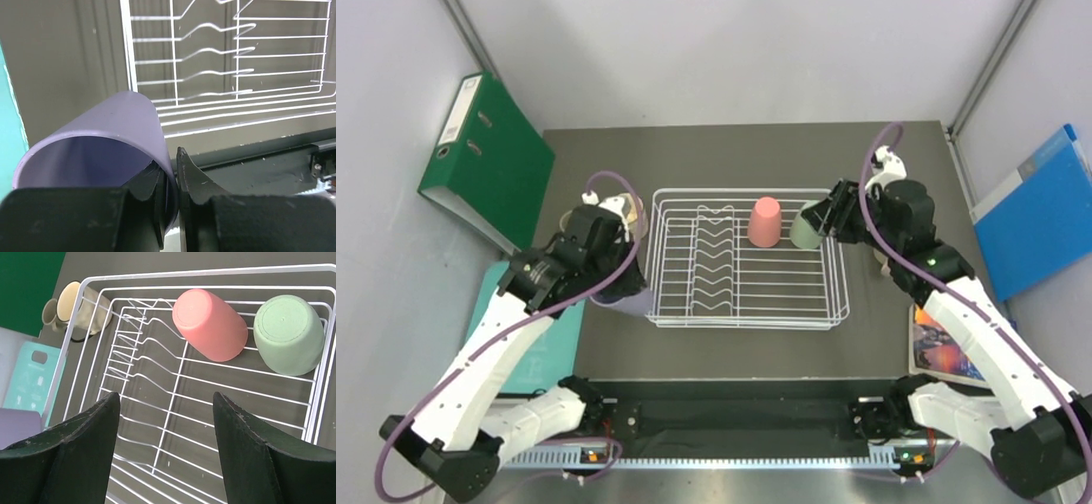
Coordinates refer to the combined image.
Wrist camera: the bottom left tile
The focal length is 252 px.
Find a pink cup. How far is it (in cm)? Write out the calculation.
Pixel: (209, 324)
Edge pixels: (190, 344), (228, 304)
Span in the image = √((228 - 190)² + (344 - 304)²) = 55 px
Real span ≈ 6.8 cm
Depth = focal length × real span / span in the image = 252 × 6.8 / 55 = 31.2 cm
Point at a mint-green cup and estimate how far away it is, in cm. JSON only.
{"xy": [287, 334], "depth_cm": 23.2}
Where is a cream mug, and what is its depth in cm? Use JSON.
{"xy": [83, 307], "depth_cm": 48.7}
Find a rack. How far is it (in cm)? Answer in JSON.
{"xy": [159, 418], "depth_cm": 43.2}
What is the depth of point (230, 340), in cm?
32.7
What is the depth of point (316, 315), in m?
0.24
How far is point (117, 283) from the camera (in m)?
0.57
